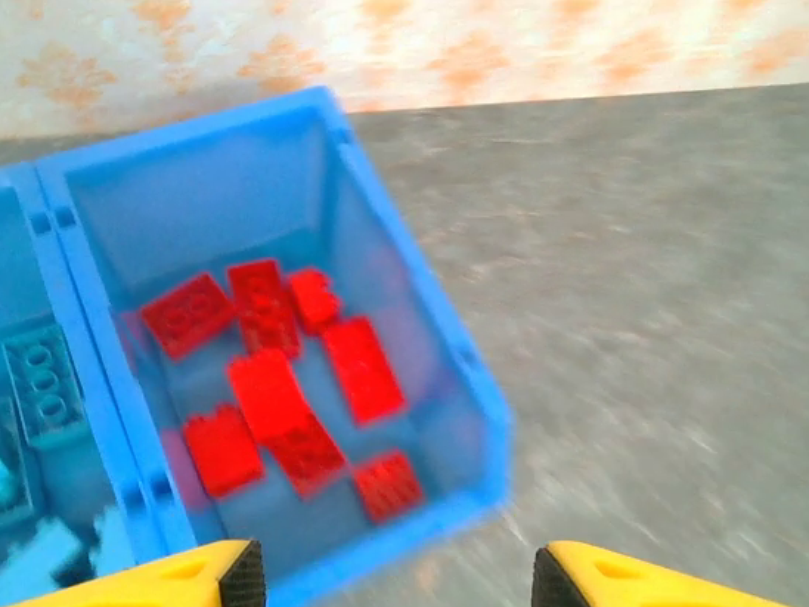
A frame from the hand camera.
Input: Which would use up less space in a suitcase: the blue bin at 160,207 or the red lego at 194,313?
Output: The red lego
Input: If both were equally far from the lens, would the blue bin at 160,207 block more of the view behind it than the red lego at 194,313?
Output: Yes
